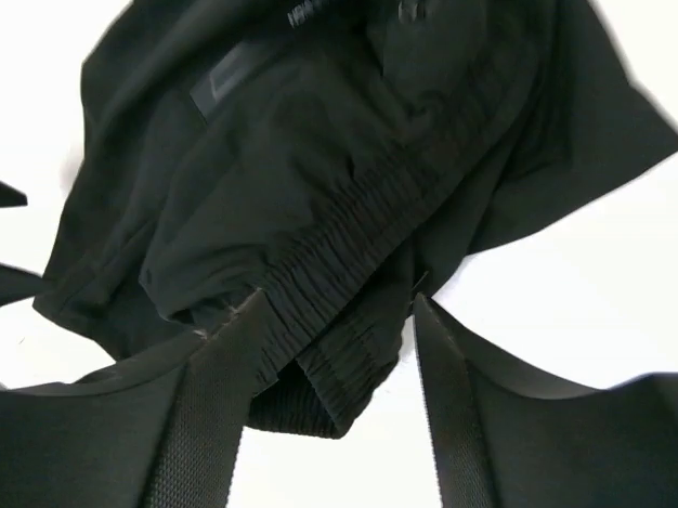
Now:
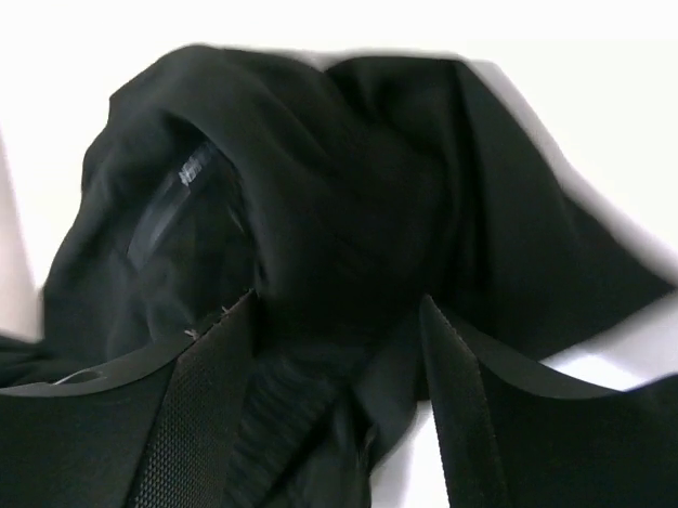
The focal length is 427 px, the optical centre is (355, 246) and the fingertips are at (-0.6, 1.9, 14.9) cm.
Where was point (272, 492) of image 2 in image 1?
[331, 324]
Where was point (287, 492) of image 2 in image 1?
[347, 320]
